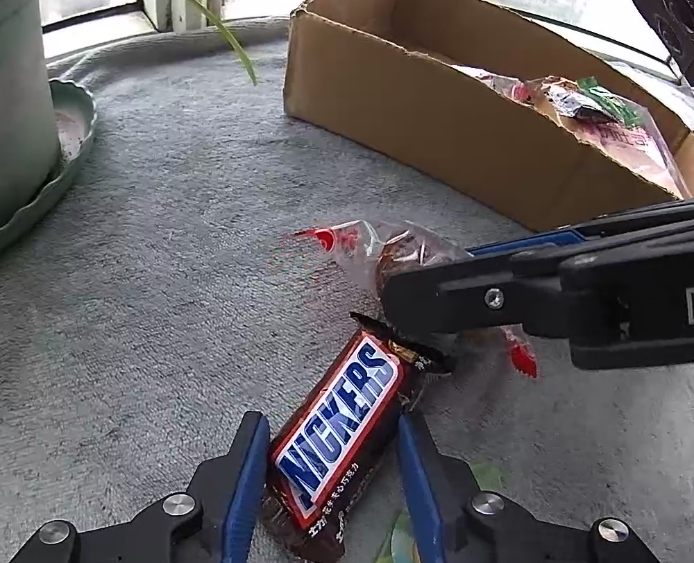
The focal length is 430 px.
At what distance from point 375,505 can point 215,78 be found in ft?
0.82

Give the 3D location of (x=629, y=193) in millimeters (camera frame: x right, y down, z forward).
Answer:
(124, -41, 155)

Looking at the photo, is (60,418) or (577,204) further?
(577,204)

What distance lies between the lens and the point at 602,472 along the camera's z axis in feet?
0.44

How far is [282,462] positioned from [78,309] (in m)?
0.10

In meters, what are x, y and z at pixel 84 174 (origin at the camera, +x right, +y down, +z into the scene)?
(-0.127, -0.055, 0.176)

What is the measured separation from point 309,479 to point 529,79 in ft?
1.04

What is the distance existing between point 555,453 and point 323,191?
14.9 centimetres

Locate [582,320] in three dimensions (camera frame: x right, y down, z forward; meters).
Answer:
(0.041, 0.006, 0.065)

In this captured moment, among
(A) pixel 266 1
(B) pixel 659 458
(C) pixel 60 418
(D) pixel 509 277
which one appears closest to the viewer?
(D) pixel 509 277

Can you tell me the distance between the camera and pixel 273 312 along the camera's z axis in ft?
0.50

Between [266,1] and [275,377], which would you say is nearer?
[275,377]

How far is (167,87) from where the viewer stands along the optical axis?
8.97 inches

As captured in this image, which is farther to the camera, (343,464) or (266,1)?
(266,1)

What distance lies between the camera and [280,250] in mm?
168

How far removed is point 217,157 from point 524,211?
0.498 feet

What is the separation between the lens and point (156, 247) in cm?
15.9

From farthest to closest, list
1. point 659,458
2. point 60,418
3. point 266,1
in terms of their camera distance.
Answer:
point 266,1 > point 659,458 > point 60,418

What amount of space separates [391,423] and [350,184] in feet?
0.39

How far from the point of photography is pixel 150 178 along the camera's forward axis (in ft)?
0.59

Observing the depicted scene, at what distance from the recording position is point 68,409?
11.6cm

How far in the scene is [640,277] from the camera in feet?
0.18

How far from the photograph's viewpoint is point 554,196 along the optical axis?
0.18 m
